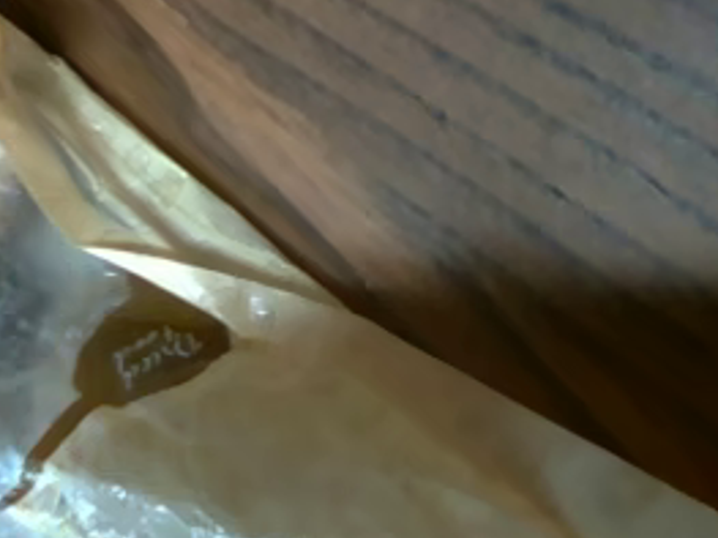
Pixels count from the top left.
Estimate the camera's range to pixel (702,83). Use millimeters. No need to be exact. Return JSON. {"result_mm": 105}
Estimate the camera's range to pixel (241,140). Use millimeters. No need to be exact. Return JSON. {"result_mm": 141}
Estimate the camera's range to pixel (15,266). Use millimeters. No need to be exact. Return JSON. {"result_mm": 139}
Estimate the camera's range to pixel (192,446). Use millimeters. No need to be exact. Return JSON. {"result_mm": 128}
Estimate the camera's range to pixel (88,312). Use millimeters. No need to be exact. Return JSON. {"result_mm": 137}
